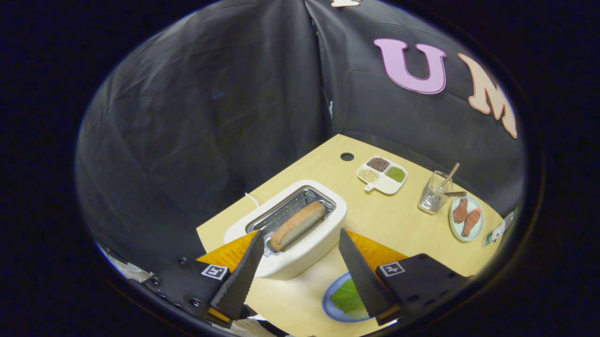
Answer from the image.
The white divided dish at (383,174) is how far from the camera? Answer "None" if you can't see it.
17.9 inches
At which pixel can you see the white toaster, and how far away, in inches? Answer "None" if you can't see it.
(304,243), 7.6 inches
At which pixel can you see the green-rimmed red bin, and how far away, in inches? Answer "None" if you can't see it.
None
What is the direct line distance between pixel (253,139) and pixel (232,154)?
4.6 inches
